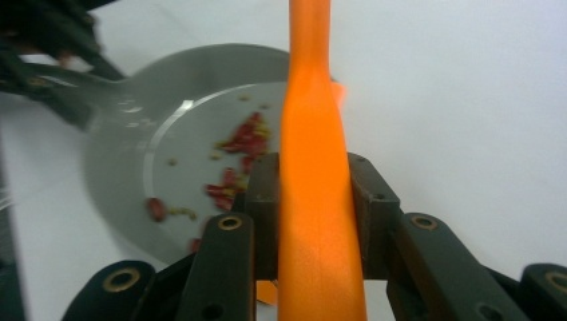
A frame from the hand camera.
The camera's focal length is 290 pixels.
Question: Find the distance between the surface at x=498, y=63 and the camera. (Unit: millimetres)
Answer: Its depth is about 239 mm.

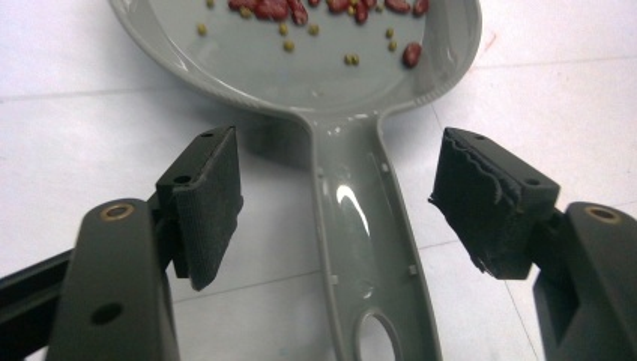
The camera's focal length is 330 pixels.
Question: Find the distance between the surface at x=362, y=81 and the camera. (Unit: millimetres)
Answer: Its depth is about 169 mm.

